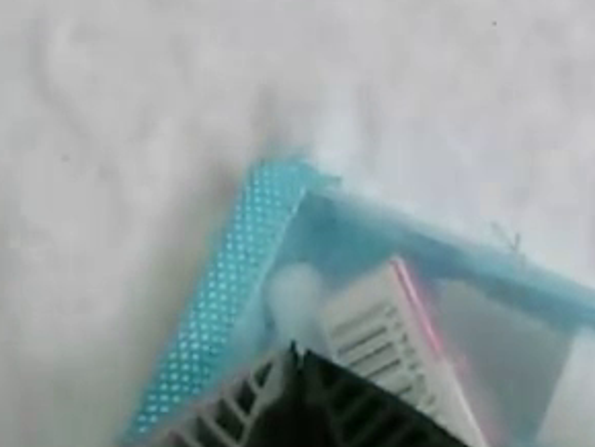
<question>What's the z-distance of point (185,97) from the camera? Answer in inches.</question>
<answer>around 6.7 in</answer>
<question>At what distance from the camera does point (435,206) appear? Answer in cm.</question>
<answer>around 16.1 cm</answer>
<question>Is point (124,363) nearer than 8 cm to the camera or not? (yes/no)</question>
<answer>no</answer>
